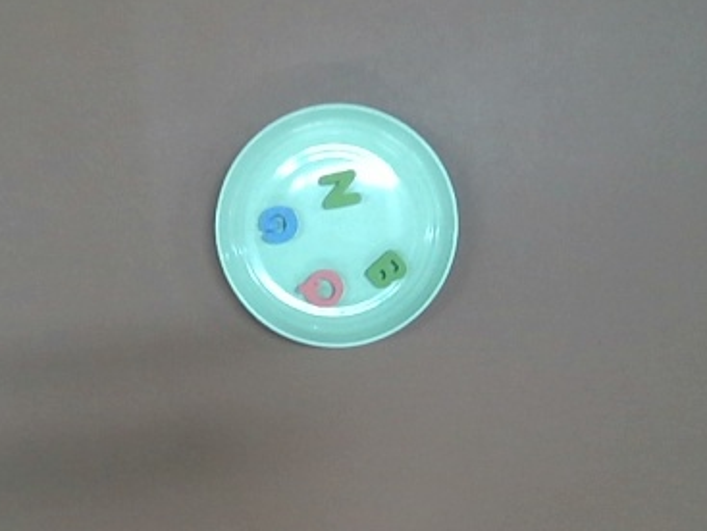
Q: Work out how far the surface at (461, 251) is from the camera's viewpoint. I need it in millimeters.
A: 645 mm
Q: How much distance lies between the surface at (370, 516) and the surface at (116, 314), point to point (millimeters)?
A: 286 mm
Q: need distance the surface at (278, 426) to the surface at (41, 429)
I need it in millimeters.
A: 208 mm
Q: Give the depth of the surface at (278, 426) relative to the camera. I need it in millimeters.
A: 644 mm
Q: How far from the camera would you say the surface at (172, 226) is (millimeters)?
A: 623 mm
